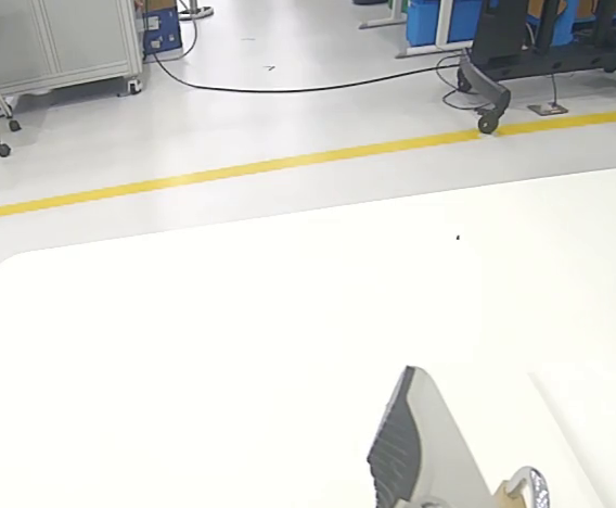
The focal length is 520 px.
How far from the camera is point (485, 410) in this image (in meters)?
0.355

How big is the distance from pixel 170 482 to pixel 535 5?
3006mm

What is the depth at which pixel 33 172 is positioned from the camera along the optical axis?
2277 mm

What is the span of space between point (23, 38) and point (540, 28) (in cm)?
247.2

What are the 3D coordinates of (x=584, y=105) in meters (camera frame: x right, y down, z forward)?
(1.111, -0.594, 2.624)

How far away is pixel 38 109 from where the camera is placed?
293.3cm

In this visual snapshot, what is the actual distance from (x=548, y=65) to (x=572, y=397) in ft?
8.397

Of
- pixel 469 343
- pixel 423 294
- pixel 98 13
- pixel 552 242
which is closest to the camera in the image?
pixel 469 343

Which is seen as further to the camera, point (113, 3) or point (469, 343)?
point (113, 3)

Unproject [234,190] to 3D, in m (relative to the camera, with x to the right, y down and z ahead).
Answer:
(-0.282, -0.250, 2.108)

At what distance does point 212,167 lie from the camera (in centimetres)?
227.6

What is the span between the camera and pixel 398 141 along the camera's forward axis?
2412 mm

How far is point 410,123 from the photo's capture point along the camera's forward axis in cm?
255.8

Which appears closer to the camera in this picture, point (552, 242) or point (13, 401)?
point (13, 401)

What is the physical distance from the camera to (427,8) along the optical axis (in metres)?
3.277

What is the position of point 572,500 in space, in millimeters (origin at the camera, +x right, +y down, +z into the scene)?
(143, 134, 308)

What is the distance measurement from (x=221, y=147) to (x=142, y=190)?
463 millimetres

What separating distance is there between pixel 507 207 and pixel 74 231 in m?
1.683

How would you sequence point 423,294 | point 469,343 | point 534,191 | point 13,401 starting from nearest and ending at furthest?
point 13,401, point 469,343, point 423,294, point 534,191

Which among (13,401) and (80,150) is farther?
(80,150)

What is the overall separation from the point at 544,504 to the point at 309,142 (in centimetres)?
224.7

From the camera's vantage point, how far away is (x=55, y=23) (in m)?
2.766

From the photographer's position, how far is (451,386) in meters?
0.369
